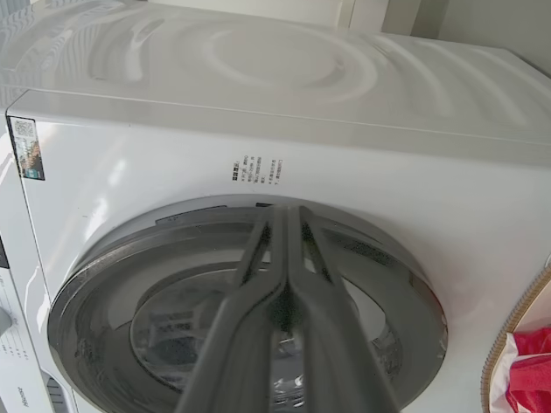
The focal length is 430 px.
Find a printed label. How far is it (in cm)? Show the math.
Location: (23, 126)
Edges: (21, 118), (32, 178)
Size in pixels = √((32 − 21)² + (178 − 118)²) = 61 px
Actual size ≈ 6.0 cm
Distance from the camera = focal length × actual size ÷ size in pixels = 430 × 6.0 ÷ 61 = 42.3 cm
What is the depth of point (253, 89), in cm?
49.6
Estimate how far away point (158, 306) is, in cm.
53.7
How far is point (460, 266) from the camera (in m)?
0.489
